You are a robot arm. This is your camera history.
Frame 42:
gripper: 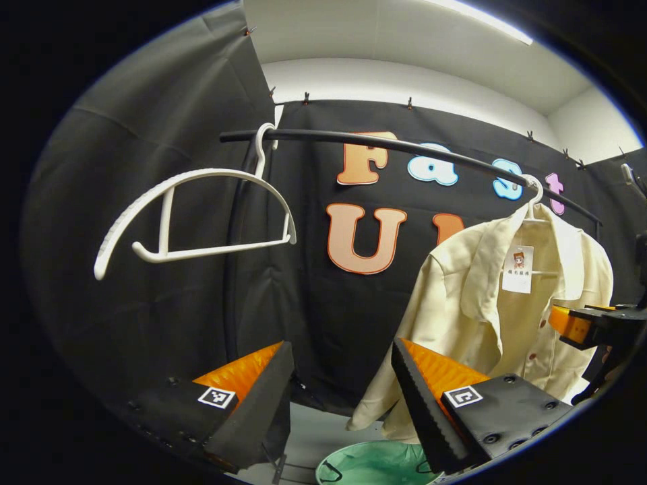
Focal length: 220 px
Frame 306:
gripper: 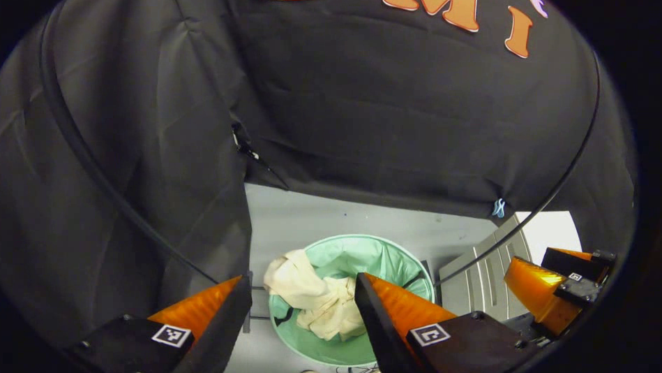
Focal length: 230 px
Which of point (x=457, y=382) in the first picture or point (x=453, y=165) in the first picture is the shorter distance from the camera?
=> Point (x=457, y=382) in the first picture
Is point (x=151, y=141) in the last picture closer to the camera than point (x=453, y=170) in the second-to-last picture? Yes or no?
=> Yes
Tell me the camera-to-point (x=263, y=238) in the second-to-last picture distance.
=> 954 mm
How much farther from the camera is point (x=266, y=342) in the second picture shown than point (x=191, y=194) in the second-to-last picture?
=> 201 mm
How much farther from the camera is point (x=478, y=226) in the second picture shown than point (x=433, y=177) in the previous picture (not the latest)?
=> 467 mm
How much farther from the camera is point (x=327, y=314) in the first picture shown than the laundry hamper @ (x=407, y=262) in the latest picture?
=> 440 mm
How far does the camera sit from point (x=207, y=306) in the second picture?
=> 95 mm
